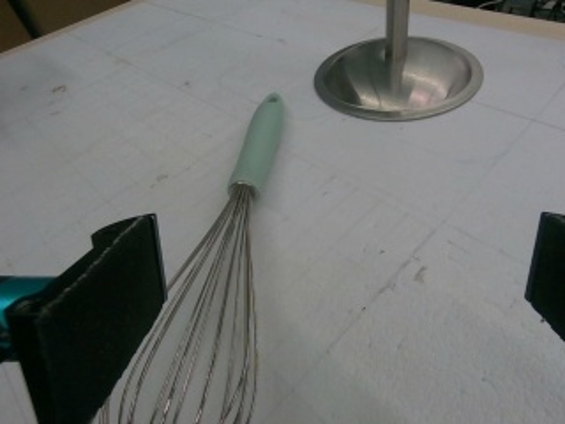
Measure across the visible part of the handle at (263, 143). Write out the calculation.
Real size ≈ 2.2 cm
Edge pixels: (246, 138), (276, 148)
Size in pixels = sqrt((276 - 246)^2 + (148 - 138)^2) = 32 px
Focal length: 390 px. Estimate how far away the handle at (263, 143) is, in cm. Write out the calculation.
Distance = focal length * real size / size in pixels = 390 * 2.2 / 32 = 26.8 cm
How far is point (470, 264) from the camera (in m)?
0.196
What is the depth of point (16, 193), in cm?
30.0
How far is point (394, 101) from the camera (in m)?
0.307
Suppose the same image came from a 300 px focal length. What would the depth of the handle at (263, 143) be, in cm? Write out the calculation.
Distance = focal length * real size / size in pixels = 300 * 2.2 / 32 = 20.6 cm
